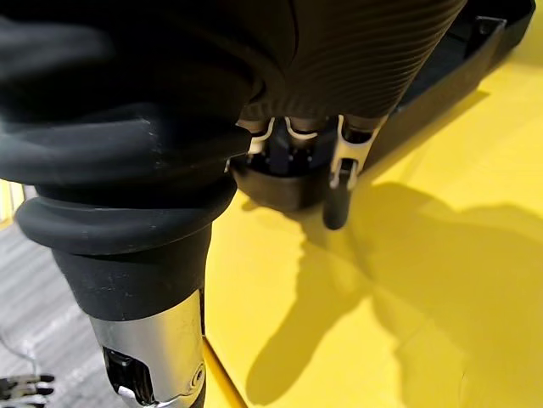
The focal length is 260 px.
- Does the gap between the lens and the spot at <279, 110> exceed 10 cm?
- No.
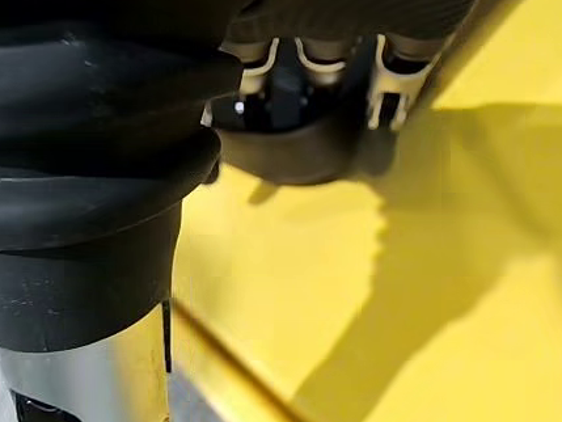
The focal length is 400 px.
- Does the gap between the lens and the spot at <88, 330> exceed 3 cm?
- Yes.
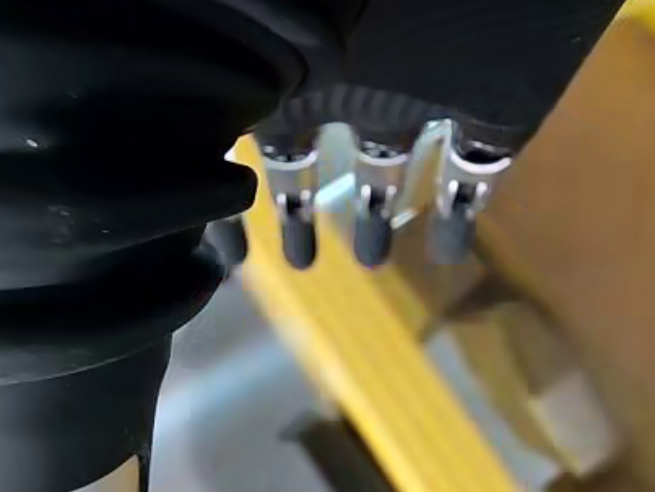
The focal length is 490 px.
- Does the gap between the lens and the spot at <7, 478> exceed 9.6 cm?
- No.
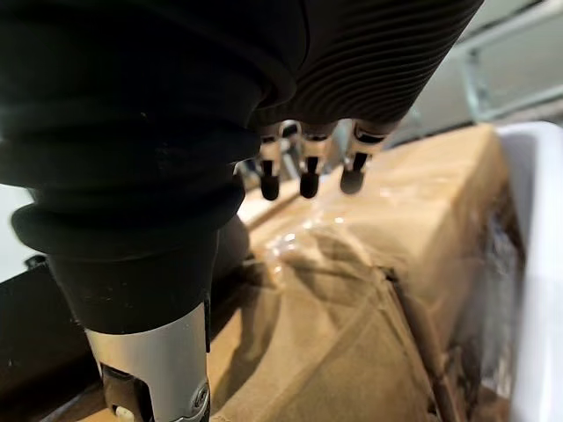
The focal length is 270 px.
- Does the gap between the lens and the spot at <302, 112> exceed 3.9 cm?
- Yes.
